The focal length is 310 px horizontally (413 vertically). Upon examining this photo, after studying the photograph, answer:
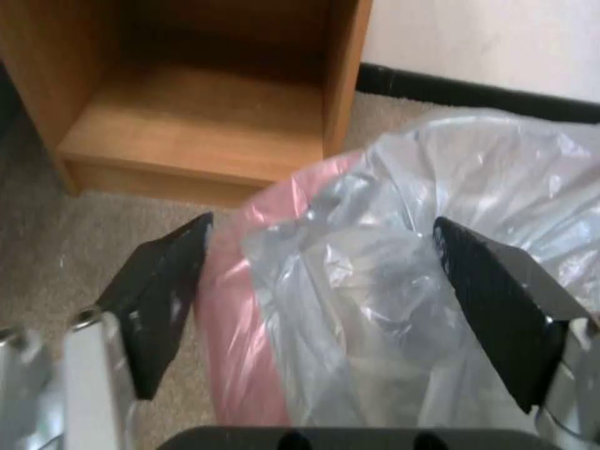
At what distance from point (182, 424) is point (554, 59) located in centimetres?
84.4

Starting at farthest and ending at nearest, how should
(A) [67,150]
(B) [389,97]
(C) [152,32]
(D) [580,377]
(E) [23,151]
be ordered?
(B) [389,97] > (C) [152,32] > (E) [23,151] > (A) [67,150] > (D) [580,377]

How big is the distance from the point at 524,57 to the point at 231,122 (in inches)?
24.25

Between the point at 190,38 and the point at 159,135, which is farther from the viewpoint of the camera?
the point at 190,38

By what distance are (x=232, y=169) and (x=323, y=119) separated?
0.158m

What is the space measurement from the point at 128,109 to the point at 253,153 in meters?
0.197

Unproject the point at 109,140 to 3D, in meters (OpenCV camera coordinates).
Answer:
(-0.264, -0.086, 0.420)

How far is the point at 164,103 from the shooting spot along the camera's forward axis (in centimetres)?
47.0

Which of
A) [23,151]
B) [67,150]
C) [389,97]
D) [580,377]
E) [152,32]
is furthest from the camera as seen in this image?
[389,97]

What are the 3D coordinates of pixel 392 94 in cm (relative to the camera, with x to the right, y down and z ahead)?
(21.2, -21.8, 67.9)

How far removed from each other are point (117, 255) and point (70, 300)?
0.214 feet

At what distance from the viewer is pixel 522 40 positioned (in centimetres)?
60.9

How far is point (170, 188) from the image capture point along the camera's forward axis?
1.470 feet

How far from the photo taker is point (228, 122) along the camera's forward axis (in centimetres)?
46.9

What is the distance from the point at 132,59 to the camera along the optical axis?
0.515 m

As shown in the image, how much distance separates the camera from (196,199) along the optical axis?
18.18 inches

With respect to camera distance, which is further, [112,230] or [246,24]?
[246,24]

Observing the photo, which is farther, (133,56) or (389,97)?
(389,97)

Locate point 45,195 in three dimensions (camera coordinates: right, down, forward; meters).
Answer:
(-0.371, -0.031, 0.441)

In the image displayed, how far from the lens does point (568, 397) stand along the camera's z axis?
0.227 ft

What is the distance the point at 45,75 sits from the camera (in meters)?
0.378

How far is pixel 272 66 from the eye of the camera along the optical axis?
0.561 metres

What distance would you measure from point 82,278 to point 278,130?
1.012 feet
